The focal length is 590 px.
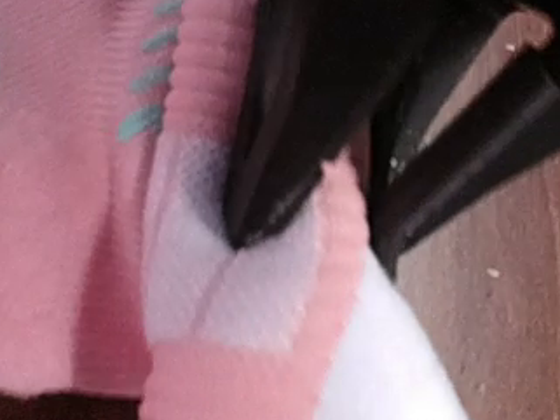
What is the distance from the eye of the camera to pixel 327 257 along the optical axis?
0.292 ft

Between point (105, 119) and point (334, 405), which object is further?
point (105, 119)

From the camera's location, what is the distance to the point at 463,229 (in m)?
0.146

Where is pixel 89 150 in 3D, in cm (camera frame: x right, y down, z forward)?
(-3.8, -1.1, 11.2)

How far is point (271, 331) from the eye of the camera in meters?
0.084

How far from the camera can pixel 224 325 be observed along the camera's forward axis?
85 millimetres

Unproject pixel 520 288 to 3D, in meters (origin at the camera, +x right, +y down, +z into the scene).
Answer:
(0.065, 0.022, 0.151)

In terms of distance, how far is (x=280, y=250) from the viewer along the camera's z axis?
91mm

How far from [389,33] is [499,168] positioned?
0.104ft

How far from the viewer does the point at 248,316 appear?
85mm

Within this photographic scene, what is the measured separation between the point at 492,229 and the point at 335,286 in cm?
7.8

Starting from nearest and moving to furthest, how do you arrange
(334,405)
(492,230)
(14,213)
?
1. (334,405)
2. (14,213)
3. (492,230)

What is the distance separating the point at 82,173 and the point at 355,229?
0.054 meters

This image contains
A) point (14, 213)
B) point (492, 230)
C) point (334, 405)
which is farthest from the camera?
point (492, 230)

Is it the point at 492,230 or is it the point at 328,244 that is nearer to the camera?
the point at 328,244

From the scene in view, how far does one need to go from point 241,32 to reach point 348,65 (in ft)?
0.142

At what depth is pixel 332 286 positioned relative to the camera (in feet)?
0.286

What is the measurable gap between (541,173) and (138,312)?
115mm

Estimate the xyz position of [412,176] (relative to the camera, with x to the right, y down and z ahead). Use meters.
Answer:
(0.022, -0.005, 0.095)

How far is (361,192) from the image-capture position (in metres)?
0.105

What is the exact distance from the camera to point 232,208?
97 millimetres

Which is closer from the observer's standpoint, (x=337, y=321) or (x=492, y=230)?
(x=337, y=321)

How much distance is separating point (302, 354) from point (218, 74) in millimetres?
53
